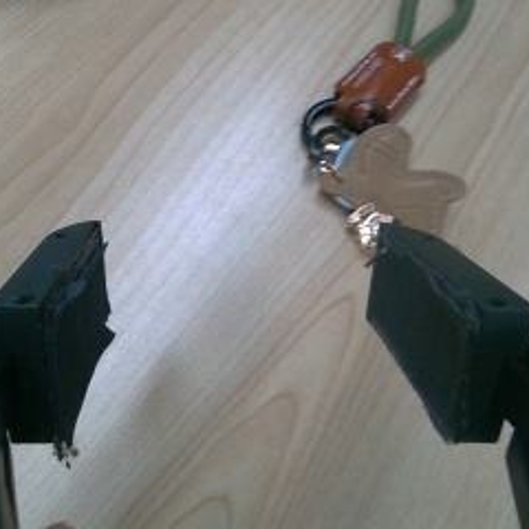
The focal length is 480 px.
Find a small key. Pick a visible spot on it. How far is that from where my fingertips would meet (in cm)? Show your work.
Where the fingertips would meet: at (230, 244), depth ≈ 10.8 cm
Small key: at (369, 177), depth ≈ 17.2 cm
Forward = object depth - fingertip depth = 17.2 - 10.8 = 6.4 cm
Right of the fingertips ≈ 5.3 cm
Down from the fingertips ≈ -2.7 cm
Straight-line distance = √(forward² + right² + down²) = √(6.4² + 5.3² + (-2.7)²) = 8.7 cm
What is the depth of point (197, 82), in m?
0.197
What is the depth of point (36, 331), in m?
0.075
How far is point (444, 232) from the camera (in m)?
0.177
